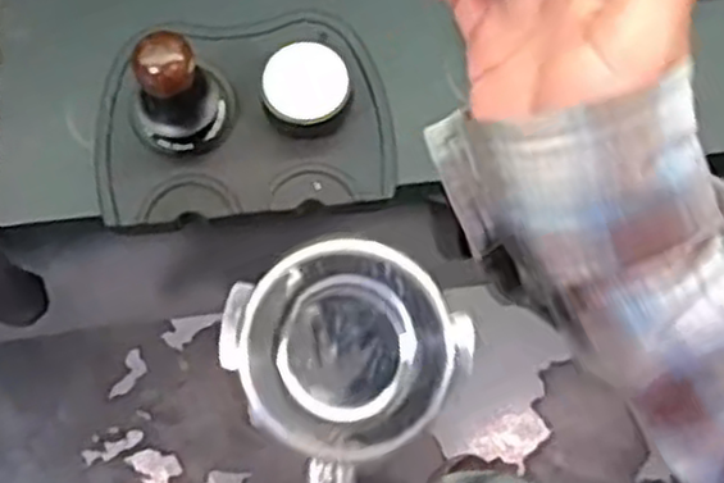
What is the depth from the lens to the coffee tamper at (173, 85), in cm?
61.0
